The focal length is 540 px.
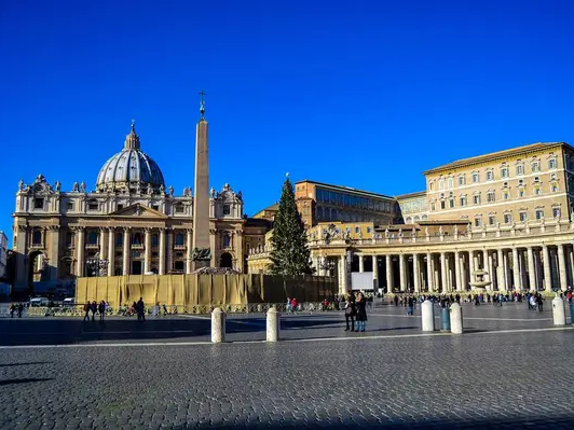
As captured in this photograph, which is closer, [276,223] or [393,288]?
[276,223]

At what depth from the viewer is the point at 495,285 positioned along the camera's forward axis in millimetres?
68222

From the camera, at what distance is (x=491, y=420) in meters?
5.99

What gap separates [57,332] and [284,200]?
35634 millimetres

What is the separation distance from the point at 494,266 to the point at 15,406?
69.8 meters

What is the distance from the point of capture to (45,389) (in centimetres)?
833

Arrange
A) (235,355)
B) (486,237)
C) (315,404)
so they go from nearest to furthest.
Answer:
(315,404), (235,355), (486,237)

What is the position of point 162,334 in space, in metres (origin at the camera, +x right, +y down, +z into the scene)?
(-4.37, 4.21, 18.83)

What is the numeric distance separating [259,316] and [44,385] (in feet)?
74.6

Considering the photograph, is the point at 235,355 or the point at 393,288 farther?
the point at 393,288

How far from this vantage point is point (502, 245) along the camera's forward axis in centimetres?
6171

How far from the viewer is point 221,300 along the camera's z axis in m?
33.9

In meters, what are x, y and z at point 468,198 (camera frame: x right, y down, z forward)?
(27.09, -2.40, 79.60)

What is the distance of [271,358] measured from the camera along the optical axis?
11940mm

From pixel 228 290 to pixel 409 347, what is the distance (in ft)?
70.1

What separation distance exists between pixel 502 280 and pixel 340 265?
1980 centimetres

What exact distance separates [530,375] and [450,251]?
59753 millimetres

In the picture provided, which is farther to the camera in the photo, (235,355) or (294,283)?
(294,283)

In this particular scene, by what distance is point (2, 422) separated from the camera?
626 centimetres

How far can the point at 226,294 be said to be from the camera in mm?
33875

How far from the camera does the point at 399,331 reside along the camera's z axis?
1911 cm

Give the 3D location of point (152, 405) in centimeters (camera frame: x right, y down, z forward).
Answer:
(-176, 251, 704)

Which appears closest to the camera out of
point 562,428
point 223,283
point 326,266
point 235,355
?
point 562,428
